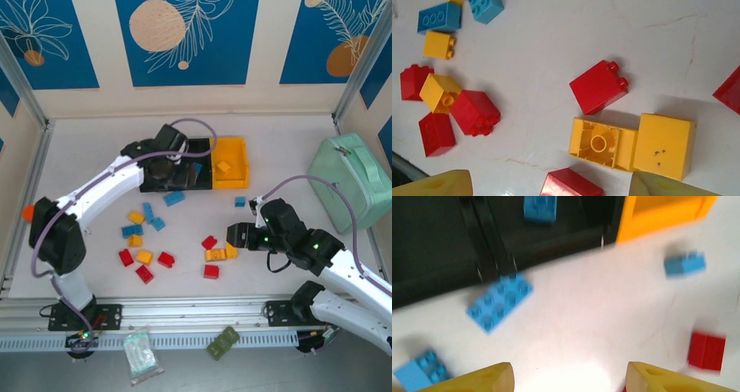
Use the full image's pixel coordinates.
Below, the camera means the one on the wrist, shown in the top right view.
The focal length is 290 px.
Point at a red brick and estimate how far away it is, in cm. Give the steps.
Position in the image: (599, 86)
Endpoints: (577, 100), (619, 74)
Apparent size = sqrt((619 - 577)**2 + (100 - 74)**2) = 49 px
True size ~ 4.1 cm
Distance = focal length * true size / apparent size = 290 * 4.1 / 49 = 24.3 cm
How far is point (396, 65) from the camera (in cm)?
45.3
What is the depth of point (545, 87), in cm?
28.5
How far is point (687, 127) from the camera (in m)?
0.181
